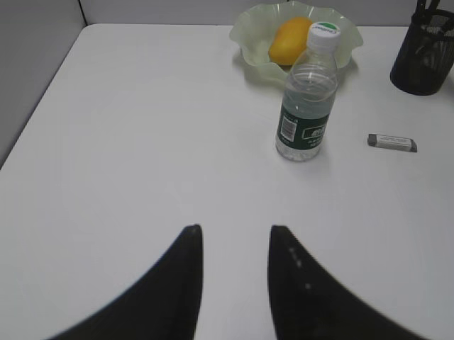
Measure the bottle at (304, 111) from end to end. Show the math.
Actual size ≈ 17.1 cm
Opposite edges: (293, 160), (326, 22)
Size in the image = sqrt((326 - 293)^2 + (160 - 22)^2) = 142 px
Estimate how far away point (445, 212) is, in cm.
40.5
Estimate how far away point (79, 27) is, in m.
0.67
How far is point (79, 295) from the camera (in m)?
0.34
